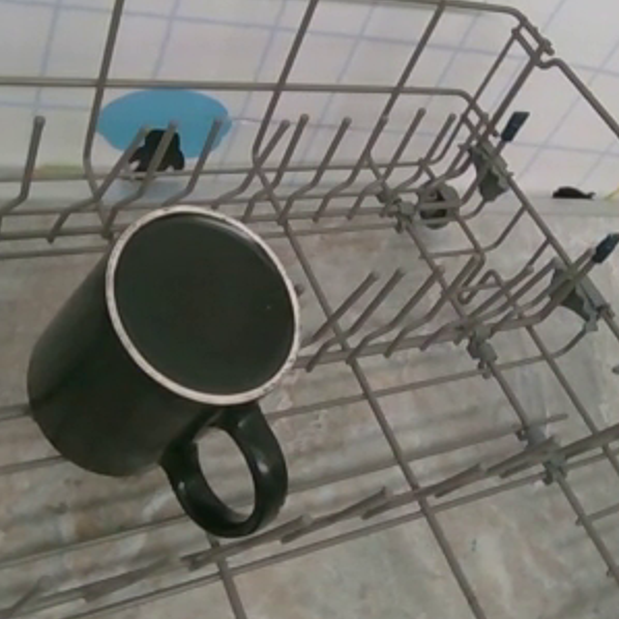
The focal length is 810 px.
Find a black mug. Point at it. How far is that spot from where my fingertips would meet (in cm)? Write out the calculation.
Where the fingertips would meet: at (327, 540), depth ≈ 9.6 cm
Black mug: at (179, 330), depth ≈ 28.9 cm
Ahead = object depth - fingertip depth = 28.9 - 9.6 = 19.3 cm
Right of the fingertips ≈ -5.0 cm
Down from the fingertips ≈ -0.8 cm
Total distance = sqrt(ahead^2 + right^2 + down^2) = sqrt(19.3^2 + (-5.0)^2 + (-0.8)^2) = 20.0 cm
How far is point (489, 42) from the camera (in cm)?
57.3
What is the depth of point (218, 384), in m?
0.286
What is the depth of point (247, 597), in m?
0.374
